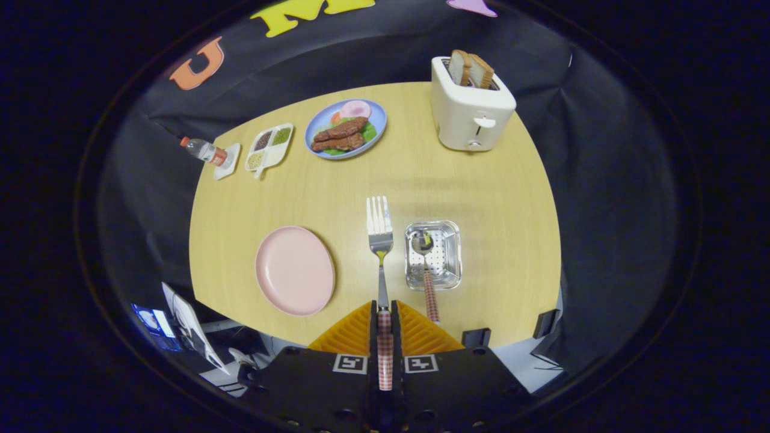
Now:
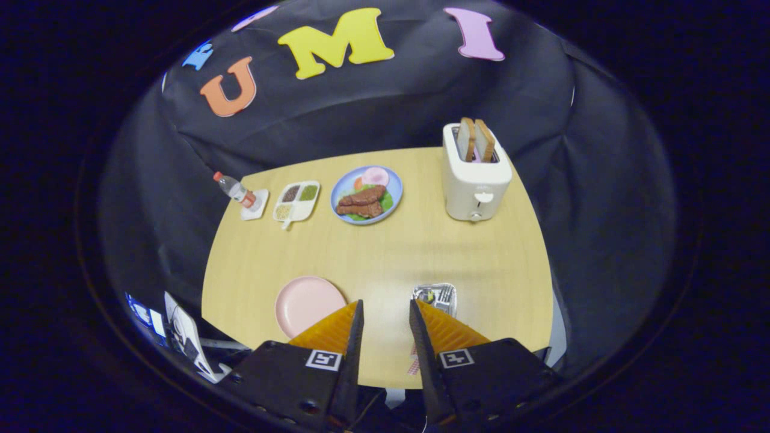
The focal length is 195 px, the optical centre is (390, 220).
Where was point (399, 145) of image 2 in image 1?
[381, 82]
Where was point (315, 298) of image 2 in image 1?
[296, 251]
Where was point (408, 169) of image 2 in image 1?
[392, 101]
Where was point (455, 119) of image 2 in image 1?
[444, 54]
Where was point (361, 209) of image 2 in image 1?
[339, 142]
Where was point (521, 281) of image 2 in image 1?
[527, 223]
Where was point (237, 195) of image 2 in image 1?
[206, 154]
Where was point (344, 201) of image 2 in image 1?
[320, 137]
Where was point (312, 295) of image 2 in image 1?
[292, 248]
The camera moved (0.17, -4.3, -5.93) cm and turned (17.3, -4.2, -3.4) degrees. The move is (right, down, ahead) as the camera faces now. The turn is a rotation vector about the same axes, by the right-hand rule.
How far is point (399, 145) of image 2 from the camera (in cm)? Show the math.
Same point in image 1: (381, 82)
Lens distortion: too large to triangulate
Estimated depth ~ 72.6 cm
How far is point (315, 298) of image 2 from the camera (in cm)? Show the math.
Same point in image 1: (296, 251)
Lens distortion: too large to triangulate
Estimated depth ~ 39.7 cm
